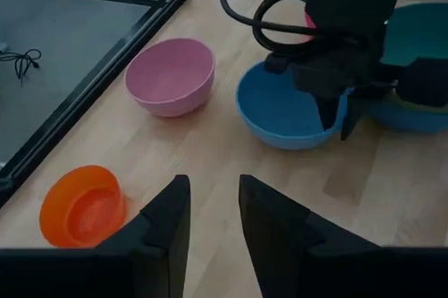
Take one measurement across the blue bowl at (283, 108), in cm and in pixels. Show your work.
Physical size ≈ 13.7 cm
Edge pixels: (237, 93), (341, 127)
Apparent size = √((341 - 237)² + (127 - 93)²) = 109 px
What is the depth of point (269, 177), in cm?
40.5
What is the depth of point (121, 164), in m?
0.475
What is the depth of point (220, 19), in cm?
62.9
